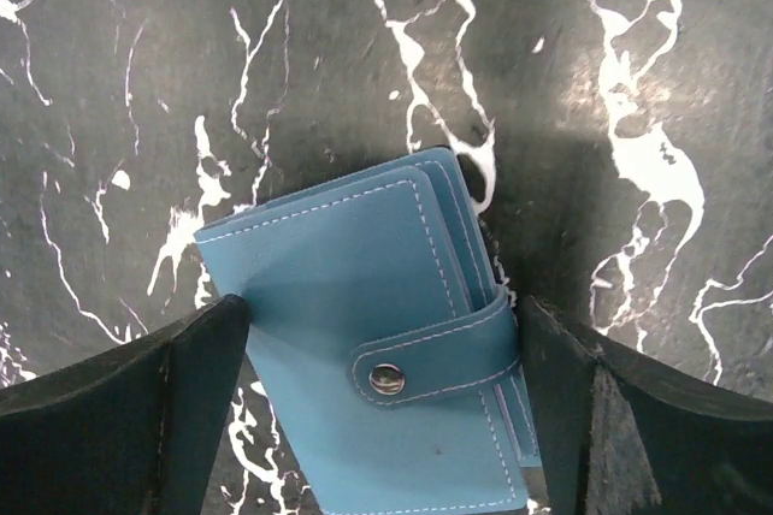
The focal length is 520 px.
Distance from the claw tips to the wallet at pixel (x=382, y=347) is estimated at 1.5 cm.
